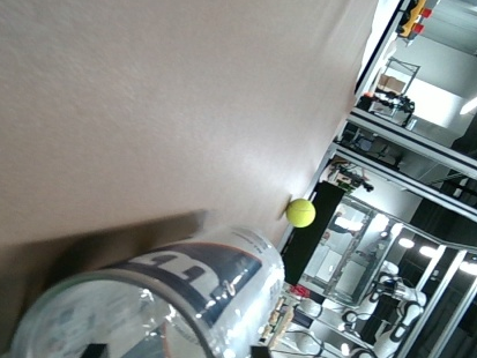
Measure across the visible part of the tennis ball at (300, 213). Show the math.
True size: about 6.7 cm
Edges: (291, 223), (311, 202)
Apparent size = sqrt((311 - 291)^2 + (223 - 202)^2) = 29 px
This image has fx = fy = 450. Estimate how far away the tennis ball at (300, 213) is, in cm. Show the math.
Distance = focal length * true size / apparent size = 450 * 6.7 / 29 = 104.0 cm
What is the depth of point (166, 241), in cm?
26.7
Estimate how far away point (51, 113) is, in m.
0.11
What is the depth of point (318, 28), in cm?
37.6
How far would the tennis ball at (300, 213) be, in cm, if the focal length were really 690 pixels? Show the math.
Distance = focal length * true size / apparent size = 690 * 6.7 / 29 = 159.4 cm
